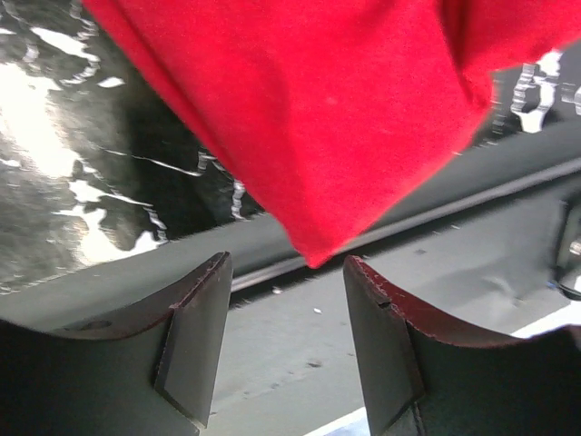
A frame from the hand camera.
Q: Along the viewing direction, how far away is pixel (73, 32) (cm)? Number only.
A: 10.9
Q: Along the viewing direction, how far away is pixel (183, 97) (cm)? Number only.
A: 12.2
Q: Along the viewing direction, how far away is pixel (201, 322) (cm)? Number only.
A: 10.2
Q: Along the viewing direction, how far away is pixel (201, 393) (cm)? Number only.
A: 10.5
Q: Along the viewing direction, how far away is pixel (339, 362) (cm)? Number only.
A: 21.1
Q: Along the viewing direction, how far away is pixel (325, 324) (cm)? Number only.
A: 19.6
